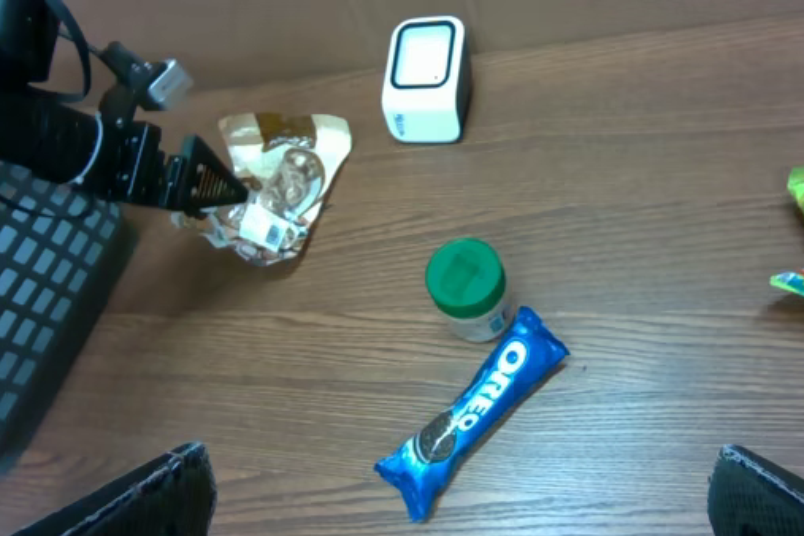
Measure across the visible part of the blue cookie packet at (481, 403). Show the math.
Actual span ≈ 17.9 cm
Opposite edges: (400, 491), (548, 332)
Apparent span = √((548 - 400)² + (491 - 332)²) = 217 px
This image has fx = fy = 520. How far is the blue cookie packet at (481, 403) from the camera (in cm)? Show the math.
Distance from the camera = focal length · actual span / apparent span = 520 · 17.9 / 217 = 42.9 cm
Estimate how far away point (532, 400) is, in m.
0.451
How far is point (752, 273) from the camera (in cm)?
45.6
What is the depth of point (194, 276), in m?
0.614
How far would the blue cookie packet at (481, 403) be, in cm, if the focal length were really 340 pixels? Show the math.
Distance from the camera = focal length · actual span / apparent span = 340 · 17.9 / 217 = 28.0 cm
